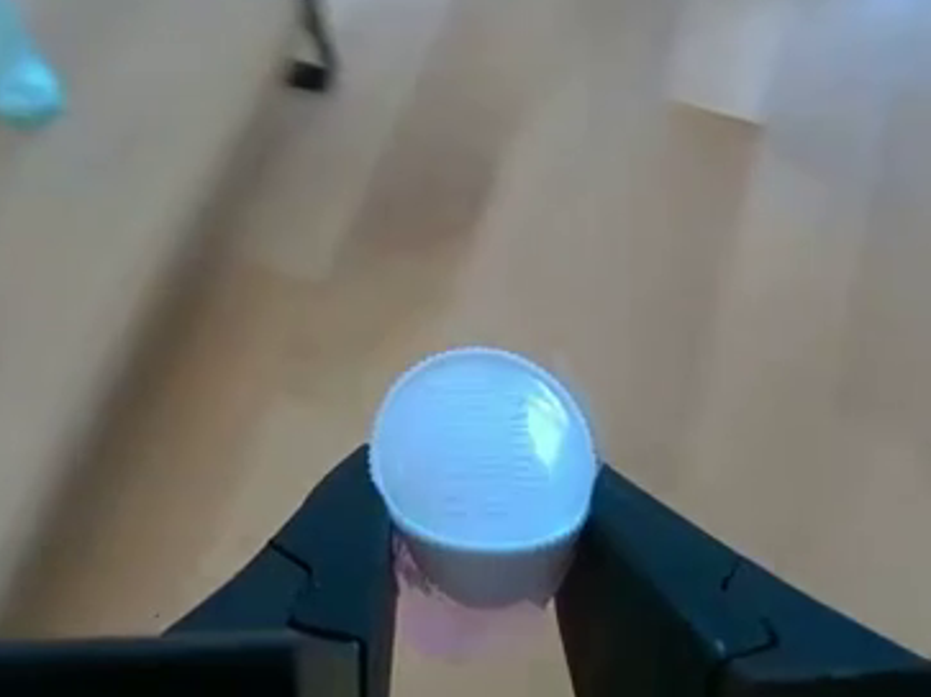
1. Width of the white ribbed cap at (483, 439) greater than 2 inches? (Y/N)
N.
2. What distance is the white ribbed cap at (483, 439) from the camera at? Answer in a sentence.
From the viewpoint of this photo, the white ribbed cap at (483, 439) is 3.6 inches away.
